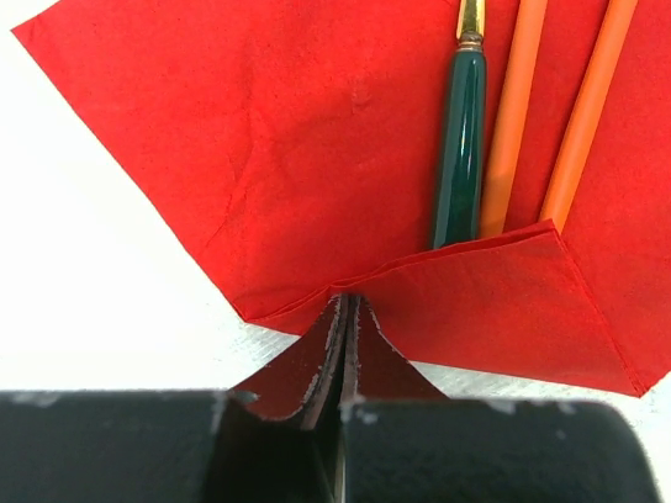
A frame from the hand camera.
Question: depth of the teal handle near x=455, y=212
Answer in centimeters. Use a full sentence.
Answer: Looking through the camera, the teal handle near x=455, y=212 is about 13.9 centimeters away.

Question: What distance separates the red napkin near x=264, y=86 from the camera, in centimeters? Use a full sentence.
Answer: Measured from the camera, the red napkin near x=264, y=86 is 13.5 centimeters away.

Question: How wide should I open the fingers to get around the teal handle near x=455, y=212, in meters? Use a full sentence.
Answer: From the image, the width of the teal handle near x=455, y=212 is estimated at 0.011 meters.

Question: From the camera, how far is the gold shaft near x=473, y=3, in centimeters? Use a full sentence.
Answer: The distance between the lens and the gold shaft near x=473, y=3 is 13.1 centimeters.

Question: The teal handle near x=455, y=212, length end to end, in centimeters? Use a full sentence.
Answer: At full length, the teal handle near x=455, y=212 measures close to 5.3 centimeters.

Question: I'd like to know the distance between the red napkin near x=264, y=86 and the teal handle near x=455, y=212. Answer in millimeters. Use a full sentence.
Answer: Measured point to point, the red napkin near x=264, y=86 and the teal handle near x=455, y=212 are 64 millimeters apart.

